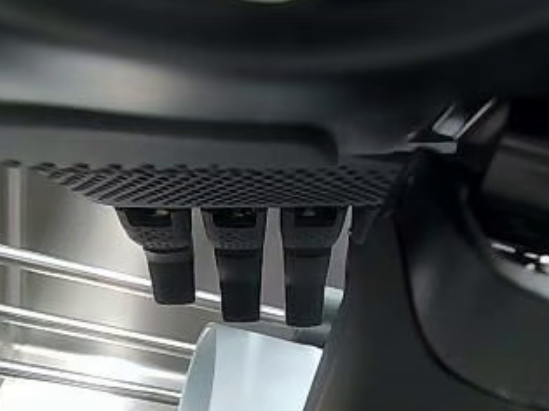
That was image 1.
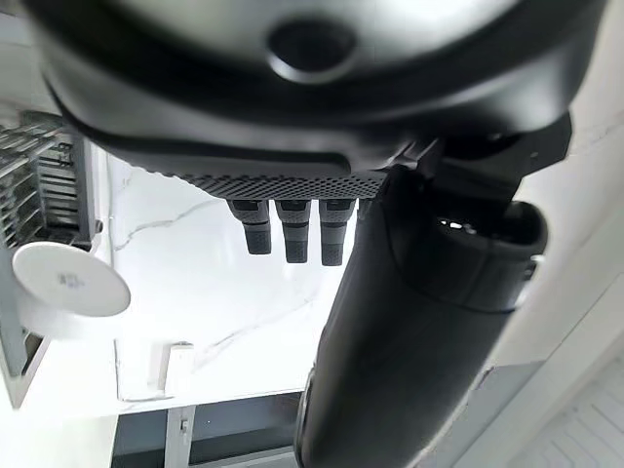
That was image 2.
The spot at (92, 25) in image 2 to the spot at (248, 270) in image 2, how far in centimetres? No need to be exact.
88 cm
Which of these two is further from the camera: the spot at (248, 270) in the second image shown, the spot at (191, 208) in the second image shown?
the spot at (248, 270) in the second image shown
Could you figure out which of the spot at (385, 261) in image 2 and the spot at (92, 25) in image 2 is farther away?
the spot at (385, 261) in image 2
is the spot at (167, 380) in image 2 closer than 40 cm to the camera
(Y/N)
N
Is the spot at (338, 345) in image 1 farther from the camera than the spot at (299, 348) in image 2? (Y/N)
N
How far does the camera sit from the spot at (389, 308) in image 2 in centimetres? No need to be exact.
7 cm
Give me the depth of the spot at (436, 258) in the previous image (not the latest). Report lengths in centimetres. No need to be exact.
6 cm
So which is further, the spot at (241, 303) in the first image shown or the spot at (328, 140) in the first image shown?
the spot at (241, 303) in the first image shown
